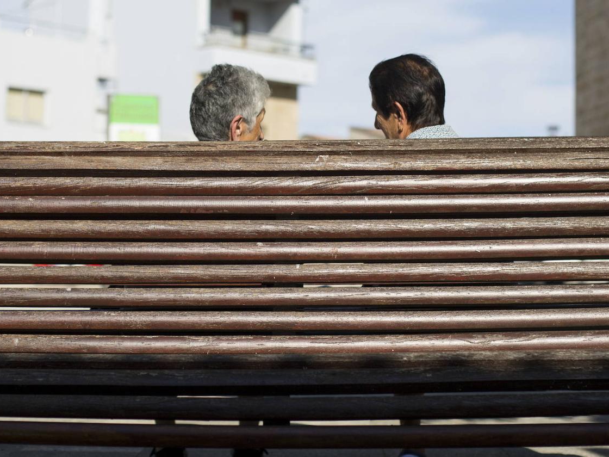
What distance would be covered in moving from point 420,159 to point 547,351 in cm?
71

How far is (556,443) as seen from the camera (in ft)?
7.87

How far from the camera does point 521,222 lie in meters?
2.51

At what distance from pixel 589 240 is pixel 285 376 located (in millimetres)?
1029

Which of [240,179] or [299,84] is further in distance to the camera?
[299,84]

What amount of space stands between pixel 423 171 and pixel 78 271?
3.69 ft

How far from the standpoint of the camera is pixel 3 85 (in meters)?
23.0

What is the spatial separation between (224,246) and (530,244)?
95cm

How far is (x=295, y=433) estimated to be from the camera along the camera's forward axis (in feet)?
7.75

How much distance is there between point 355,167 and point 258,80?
59.5 inches

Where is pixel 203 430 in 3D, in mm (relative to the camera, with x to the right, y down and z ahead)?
(-297, 594, 2384)

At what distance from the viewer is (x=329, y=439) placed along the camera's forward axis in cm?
238

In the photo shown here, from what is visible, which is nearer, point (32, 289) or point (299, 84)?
point (32, 289)

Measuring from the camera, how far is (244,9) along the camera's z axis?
3259 cm

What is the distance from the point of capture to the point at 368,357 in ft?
8.16

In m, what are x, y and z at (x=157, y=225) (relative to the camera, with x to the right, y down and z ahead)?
(-0.46, -0.01, 2.52)

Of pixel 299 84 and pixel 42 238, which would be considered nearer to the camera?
pixel 42 238

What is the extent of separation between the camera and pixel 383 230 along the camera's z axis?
251 cm

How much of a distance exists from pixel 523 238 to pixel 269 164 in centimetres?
83

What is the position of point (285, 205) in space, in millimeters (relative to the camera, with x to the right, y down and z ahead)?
(-58, -70, 2516)

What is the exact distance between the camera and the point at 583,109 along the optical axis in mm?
16132
